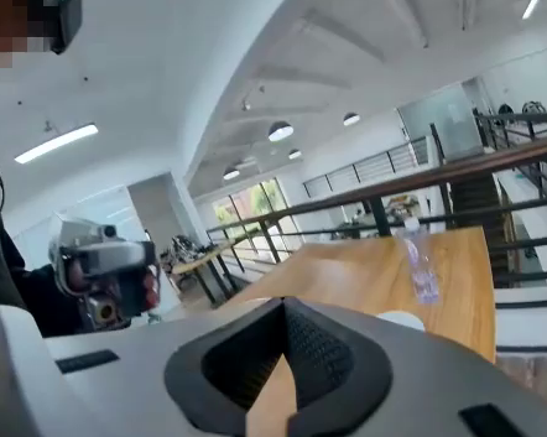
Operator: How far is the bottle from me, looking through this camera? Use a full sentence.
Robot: Along the camera's viewing axis, the bottle is 0.35 meters out.
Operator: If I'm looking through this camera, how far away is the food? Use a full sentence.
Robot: I can't tell, because I don't see any food.
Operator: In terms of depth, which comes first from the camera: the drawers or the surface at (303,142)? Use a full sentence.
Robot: I can't tell, because I don't see any drawers.
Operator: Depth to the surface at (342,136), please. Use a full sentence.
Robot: The z-distance from the camera to the surface at (342,136) is 5.99 meters.
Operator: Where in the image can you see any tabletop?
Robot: (373,268)
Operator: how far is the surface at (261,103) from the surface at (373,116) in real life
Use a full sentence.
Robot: distance from the surface at (373,116) to the surface at (261,103) is roughly 3.58 meters
